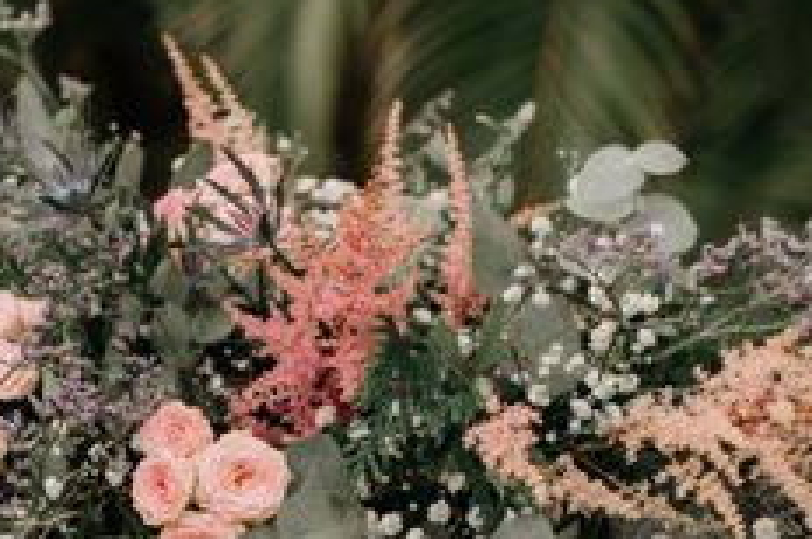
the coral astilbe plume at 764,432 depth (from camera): 4.7 feet
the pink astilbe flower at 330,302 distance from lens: 4.8 feet
